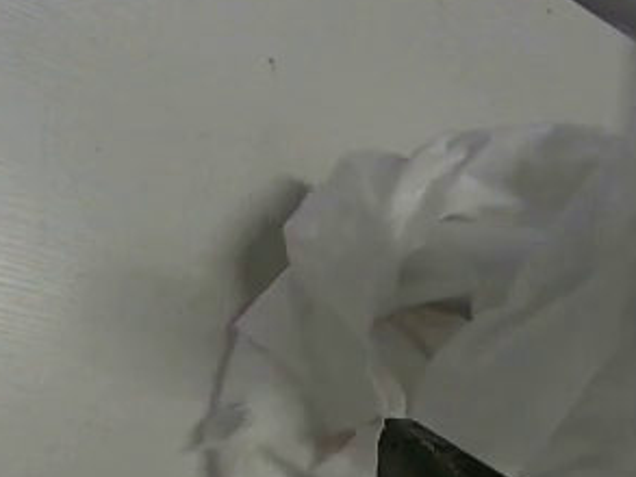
1. Tell me how far into the scene the spot at pixel (591,98) sits, measured from the camera. No need to be exact.
around 0.79 m
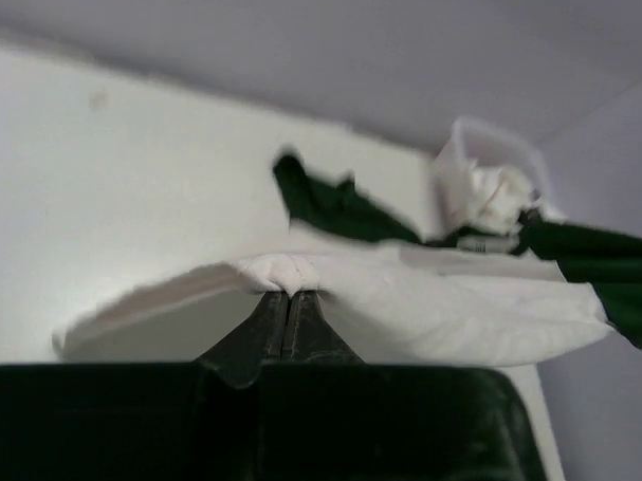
2. Tell me how far into the scene the spot at pixel (77,162) sits, measured from the camera. No need to be exact.
around 0.55 m
